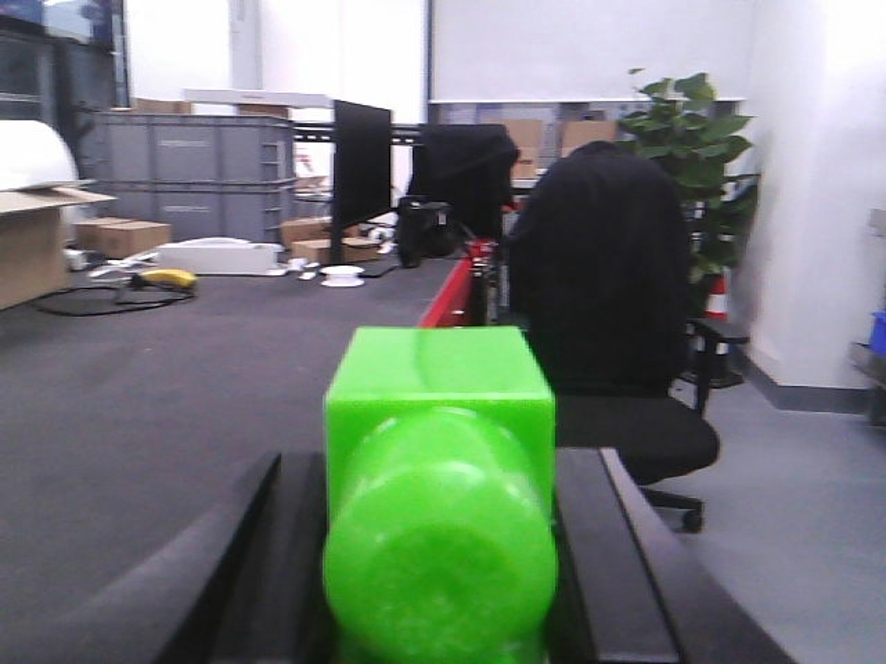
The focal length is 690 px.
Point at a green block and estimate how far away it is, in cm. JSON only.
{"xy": [440, 554], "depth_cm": 8.0}
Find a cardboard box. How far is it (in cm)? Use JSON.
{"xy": [32, 235], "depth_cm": 145.1}
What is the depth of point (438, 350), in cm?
11.4
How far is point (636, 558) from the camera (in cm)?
8.8
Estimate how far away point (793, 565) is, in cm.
182.8
